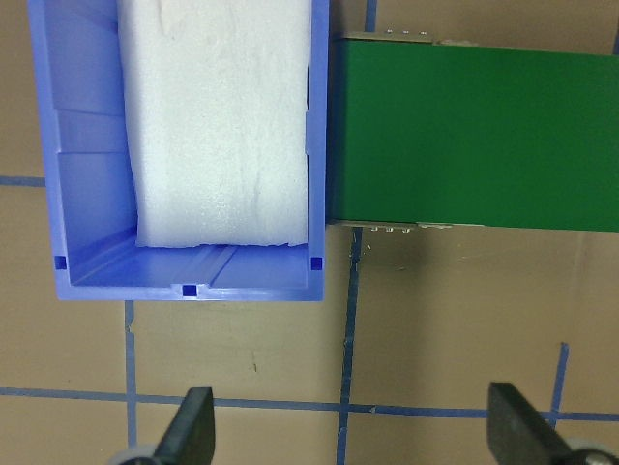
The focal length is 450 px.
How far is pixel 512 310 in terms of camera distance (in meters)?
0.489

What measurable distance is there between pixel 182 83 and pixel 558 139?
0.335 meters

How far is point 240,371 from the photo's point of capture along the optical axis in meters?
0.501

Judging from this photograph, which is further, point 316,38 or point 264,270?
point 264,270

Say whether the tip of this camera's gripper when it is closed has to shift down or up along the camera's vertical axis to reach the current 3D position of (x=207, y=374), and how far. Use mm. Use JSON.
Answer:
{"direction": "down", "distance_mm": 99}

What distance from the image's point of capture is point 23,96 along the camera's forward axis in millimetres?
443

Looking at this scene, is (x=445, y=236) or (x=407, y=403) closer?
(x=445, y=236)

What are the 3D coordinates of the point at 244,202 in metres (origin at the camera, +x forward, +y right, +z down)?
(0.430, -0.065, -0.030)

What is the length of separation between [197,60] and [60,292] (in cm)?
22.8

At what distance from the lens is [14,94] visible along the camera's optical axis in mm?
442

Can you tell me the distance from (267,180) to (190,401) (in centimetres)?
30.9

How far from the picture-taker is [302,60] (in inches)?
15.94

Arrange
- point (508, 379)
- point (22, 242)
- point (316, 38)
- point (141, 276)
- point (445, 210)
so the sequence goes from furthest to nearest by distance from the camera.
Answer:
point (508, 379), point (22, 242), point (445, 210), point (141, 276), point (316, 38)

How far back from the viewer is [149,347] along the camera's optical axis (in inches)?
19.51

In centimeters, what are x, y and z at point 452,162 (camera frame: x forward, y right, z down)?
(38.6, 12.0, -6.2)

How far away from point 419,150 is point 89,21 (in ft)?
0.949

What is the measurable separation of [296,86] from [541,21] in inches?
9.73

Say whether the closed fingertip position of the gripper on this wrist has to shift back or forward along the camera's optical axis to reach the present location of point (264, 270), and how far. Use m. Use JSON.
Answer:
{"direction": "forward", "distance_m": 0.218}

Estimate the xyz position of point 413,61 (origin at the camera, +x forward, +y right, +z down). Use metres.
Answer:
(0.371, 0.084, -0.143)

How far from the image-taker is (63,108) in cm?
32.5

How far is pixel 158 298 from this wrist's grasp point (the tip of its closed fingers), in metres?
0.219

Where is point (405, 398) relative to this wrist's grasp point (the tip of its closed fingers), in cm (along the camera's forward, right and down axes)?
(34.8, 9.4, 12.9)

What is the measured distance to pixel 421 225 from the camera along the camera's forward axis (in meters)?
0.398

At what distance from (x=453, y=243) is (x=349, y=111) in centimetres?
18.9

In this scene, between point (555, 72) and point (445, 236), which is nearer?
point (555, 72)

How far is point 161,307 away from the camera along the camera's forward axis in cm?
48.6

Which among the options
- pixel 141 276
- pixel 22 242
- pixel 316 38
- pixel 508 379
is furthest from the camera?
pixel 508 379
